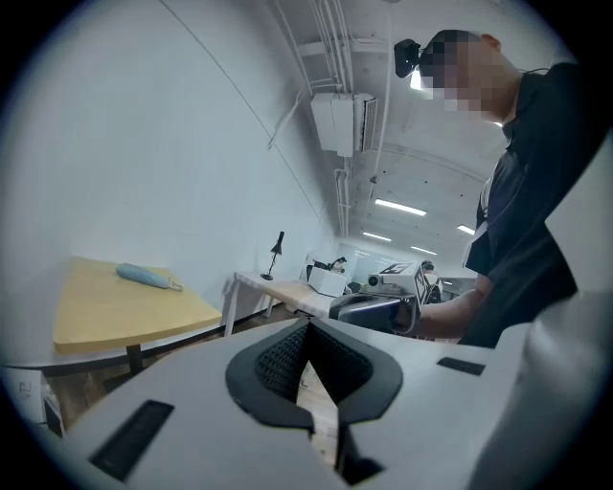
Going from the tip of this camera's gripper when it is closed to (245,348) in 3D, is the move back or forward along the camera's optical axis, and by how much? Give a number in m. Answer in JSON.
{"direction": "back", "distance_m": 0.046}

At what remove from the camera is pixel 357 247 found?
18.562ft

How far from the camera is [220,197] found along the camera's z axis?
1.02 m

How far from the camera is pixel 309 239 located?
10.714 feet

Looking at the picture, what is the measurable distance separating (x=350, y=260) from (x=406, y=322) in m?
5.68

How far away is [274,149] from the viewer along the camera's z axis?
1388 mm

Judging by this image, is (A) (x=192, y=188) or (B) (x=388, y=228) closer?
(A) (x=192, y=188)

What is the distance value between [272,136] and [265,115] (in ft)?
0.74

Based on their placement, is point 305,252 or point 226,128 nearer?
point 226,128

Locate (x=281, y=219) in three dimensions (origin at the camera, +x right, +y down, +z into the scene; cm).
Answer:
(-34.8, -35.3, 194.2)

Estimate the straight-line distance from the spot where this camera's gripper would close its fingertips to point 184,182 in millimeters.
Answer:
1094

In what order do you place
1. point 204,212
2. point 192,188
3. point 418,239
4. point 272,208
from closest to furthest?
point 192,188 → point 204,212 → point 272,208 → point 418,239

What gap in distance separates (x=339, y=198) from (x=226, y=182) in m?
2.77

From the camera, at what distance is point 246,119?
3.077 feet

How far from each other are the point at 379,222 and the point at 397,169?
9.866ft

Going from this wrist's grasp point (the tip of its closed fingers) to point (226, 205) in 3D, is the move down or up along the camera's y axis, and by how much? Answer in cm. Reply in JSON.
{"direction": "up", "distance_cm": 38.8}

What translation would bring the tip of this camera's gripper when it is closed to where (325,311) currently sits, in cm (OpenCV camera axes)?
(12.9, 43.6, 89.8)

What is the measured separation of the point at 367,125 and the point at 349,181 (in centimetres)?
142.9

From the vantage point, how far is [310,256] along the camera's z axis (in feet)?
11.73

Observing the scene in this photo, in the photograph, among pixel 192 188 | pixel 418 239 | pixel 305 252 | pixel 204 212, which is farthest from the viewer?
pixel 418 239

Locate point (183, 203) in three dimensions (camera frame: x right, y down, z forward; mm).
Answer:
(-801, -275, 757)

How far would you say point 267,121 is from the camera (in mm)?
1137

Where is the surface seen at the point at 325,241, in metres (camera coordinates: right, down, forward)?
(0.600, -0.121, 4.633)

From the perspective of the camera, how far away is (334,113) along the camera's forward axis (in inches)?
54.92

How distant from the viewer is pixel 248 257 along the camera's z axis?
1527 millimetres

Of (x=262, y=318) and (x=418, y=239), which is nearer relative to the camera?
(x=262, y=318)

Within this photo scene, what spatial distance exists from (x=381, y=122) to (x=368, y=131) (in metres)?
0.60
